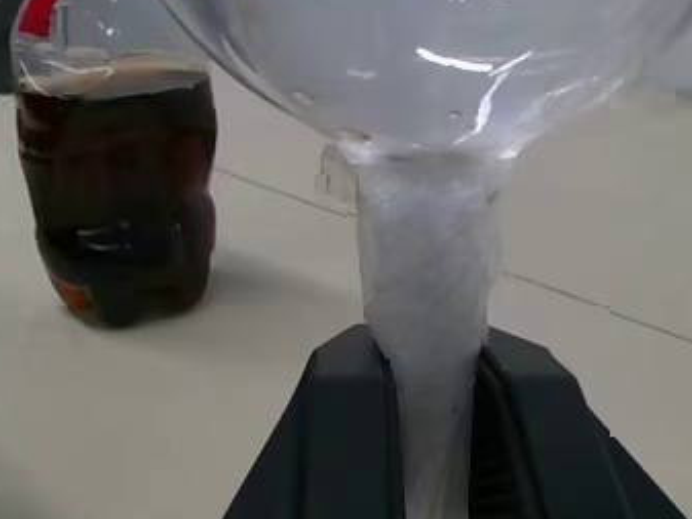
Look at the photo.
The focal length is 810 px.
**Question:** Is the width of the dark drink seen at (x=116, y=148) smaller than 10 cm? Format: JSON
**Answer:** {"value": true}

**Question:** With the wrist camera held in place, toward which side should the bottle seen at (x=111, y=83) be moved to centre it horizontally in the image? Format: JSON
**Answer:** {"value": "right"}

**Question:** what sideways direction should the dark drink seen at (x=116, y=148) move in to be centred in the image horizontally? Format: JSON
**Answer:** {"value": "right"}

